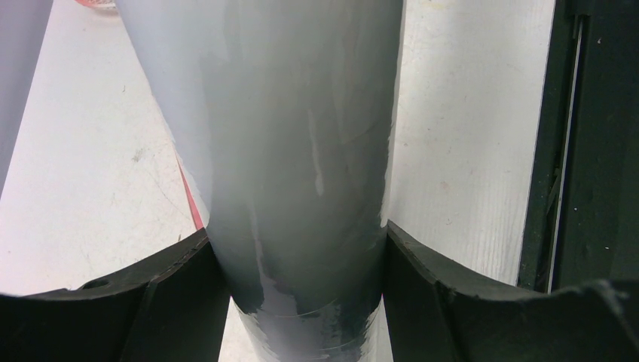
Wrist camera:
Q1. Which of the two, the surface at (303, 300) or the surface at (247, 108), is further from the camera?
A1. surface at (303, 300)

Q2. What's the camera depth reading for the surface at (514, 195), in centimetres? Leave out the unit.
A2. 27.9

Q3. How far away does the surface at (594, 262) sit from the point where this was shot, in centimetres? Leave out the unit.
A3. 25.5

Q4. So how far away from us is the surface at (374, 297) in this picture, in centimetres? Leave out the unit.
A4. 12.2

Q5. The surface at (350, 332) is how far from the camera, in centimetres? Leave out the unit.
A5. 12.3

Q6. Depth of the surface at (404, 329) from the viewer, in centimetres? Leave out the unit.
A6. 9.7

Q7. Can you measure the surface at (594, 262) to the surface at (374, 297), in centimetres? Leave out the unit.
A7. 23.9

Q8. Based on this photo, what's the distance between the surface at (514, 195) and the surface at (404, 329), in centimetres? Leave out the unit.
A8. 23.4

